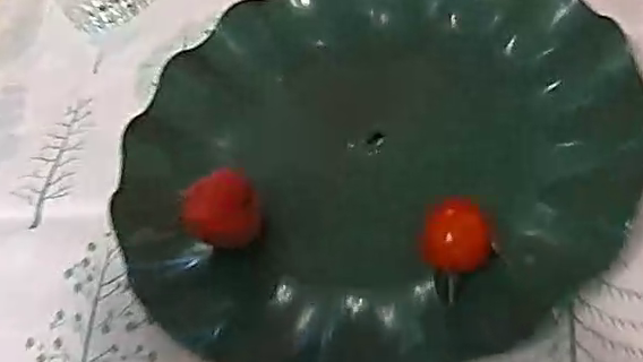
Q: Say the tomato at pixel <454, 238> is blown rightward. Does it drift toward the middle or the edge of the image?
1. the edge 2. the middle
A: 1.
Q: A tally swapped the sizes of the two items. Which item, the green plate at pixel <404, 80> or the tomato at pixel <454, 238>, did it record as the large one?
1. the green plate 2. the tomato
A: 2.
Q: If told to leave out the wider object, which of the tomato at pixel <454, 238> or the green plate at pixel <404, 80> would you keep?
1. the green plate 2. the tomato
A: 2.
